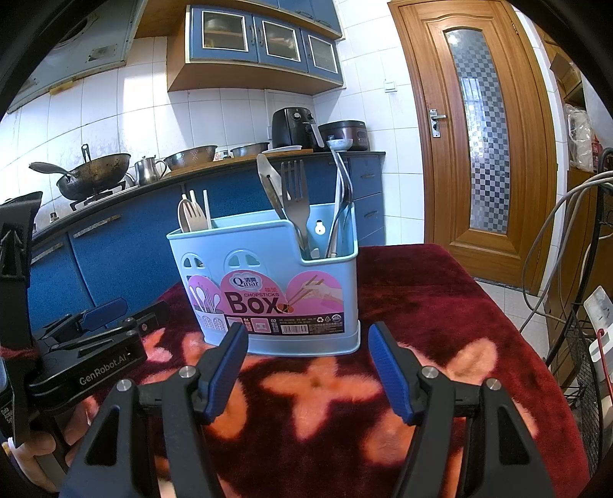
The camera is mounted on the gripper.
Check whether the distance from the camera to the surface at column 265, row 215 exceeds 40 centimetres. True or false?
False
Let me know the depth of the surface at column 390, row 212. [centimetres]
About 152.9 centimetres.
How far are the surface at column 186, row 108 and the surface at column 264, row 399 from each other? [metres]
That's roughly 1.345 metres.
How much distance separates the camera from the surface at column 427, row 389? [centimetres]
Roughly 6.4 centimetres.
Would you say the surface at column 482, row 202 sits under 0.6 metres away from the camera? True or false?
False
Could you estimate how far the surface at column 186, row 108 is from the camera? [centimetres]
Depth: 91.5 centimetres.
